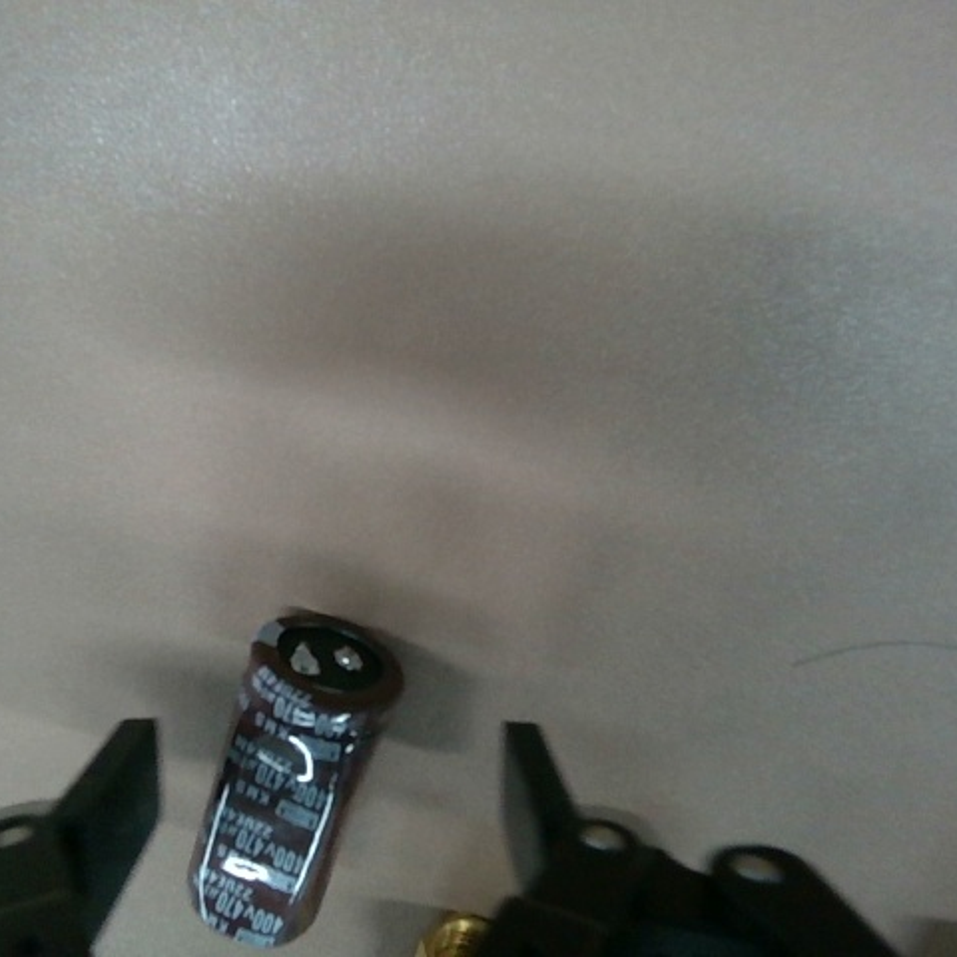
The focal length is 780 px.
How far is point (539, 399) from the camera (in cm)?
14.3
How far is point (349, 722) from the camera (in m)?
0.14
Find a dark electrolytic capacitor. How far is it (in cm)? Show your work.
Position in the image: (319, 688)
Edge pixels: (226, 756), (348, 801)
Apparent size = √((348 − 226)² + (801 − 756)²) = 130 px
True size ≈ 2.4 cm
Distance from the camera = focal length × true size ÷ apparent size = 780 × 2.4 ÷ 130 = 14.4 cm
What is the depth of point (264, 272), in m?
0.14
